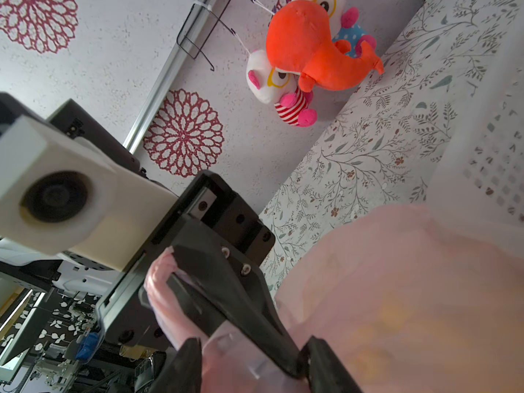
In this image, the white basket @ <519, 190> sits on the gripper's right.
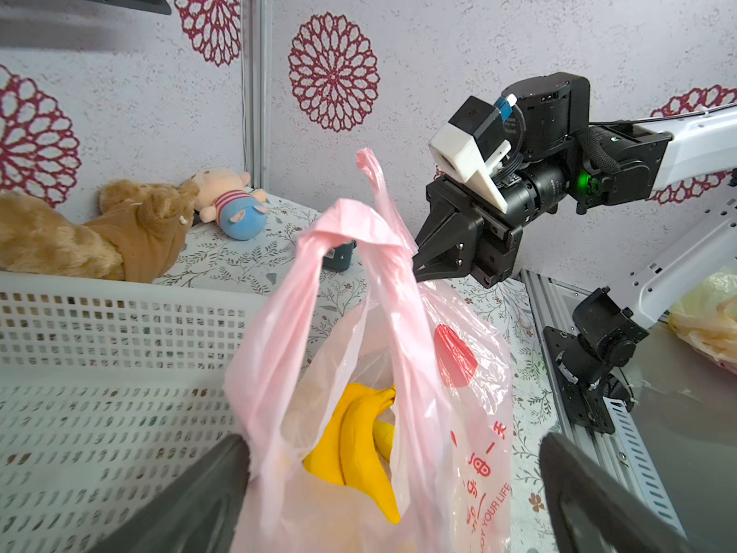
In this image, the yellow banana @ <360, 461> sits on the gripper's left.
